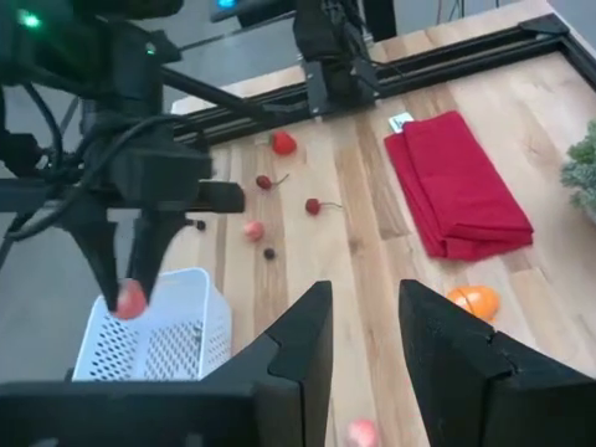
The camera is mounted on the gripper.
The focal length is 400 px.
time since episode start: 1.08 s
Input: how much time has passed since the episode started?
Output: 1.08 s have passed since the episode started.
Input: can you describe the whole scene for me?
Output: a wooden tabletop is seen from above, with a folded red cloth, an orange item and several small fruit-like things scattered on it. on the left, a black robot gripper holds a small pinkish-red item over a white basket with holes in it. another pair of black gripper fingers is at the bottom, and part of a grey-green plant shows at the right edge.
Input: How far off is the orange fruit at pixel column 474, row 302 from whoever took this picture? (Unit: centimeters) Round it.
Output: 41
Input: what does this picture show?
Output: a black robot arm holds a small reddish item above a white basket beside a wooden table with a red cloth and bits of fruit on it.
